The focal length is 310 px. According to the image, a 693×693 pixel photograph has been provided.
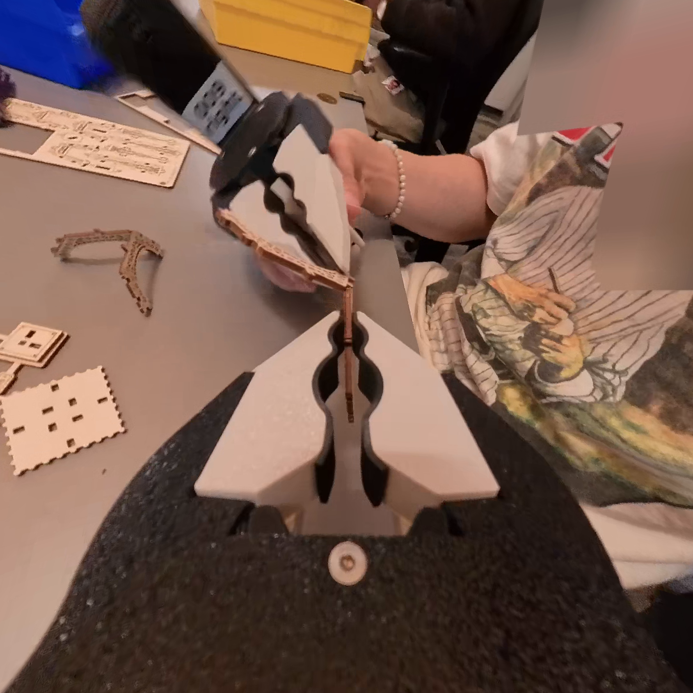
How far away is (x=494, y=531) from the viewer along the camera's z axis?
0.189ft

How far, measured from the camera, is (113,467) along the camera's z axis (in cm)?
16.9

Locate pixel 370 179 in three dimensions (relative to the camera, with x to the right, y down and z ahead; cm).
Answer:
(2.4, -16.5, 31.3)

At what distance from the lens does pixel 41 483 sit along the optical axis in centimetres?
15.8

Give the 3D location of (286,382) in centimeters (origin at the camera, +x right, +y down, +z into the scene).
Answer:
(-1.8, 1.1, 9.3)

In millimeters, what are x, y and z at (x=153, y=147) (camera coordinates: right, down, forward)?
(-199, -206, 329)

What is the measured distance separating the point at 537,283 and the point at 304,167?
0.677 ft

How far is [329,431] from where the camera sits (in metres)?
0.077

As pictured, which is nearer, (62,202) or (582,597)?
(582,597)

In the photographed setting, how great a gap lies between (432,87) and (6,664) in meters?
1.252

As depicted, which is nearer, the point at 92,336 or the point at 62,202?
the point at 92,336

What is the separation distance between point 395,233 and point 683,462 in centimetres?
36.9

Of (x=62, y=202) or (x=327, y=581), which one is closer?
(x=327, y=581)

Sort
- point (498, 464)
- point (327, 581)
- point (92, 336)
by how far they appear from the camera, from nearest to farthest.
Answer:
point (327, 581) → point (498, 464) → point (92, 336)

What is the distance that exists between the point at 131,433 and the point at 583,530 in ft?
0.681

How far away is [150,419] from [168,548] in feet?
0.516

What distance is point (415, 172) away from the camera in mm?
336

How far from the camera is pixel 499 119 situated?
3.284 m

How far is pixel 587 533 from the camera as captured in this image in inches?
2.24

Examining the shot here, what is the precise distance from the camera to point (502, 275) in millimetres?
273

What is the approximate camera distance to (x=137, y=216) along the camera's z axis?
27.4 centimetres

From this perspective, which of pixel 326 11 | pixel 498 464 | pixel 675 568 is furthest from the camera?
pixel 326 11

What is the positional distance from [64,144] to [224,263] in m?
0.197
